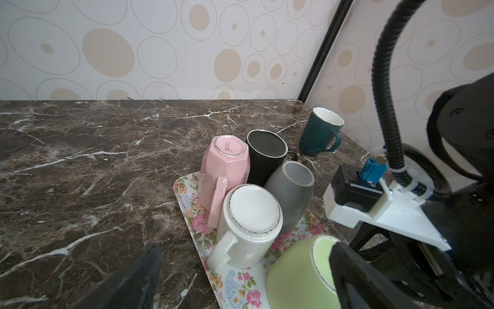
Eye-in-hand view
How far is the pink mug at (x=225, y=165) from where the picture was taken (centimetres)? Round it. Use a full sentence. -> Measured from the camera, the pink mug at (x=225, y=165) is 24 centimetres away.
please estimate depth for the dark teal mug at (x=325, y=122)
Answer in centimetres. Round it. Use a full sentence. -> Seen from the camera, the dark teal mug at (x=325, y=122) lies at a depth of 43 centimetres.
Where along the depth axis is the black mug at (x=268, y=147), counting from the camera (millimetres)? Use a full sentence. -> The distance from the camera to the black mug at (x=268, y=147) is 310 millimetres.
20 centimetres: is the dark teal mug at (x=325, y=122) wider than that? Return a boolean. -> False
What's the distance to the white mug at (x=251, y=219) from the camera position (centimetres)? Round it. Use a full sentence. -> The camera is separated from the white mug at (x=251, y=219) by 22 centimetres.
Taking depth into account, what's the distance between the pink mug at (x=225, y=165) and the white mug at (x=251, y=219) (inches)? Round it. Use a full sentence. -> The distance from the pink mug at (x=225, y=165) to the white mug at (x=251, y=219) is 3 inches.
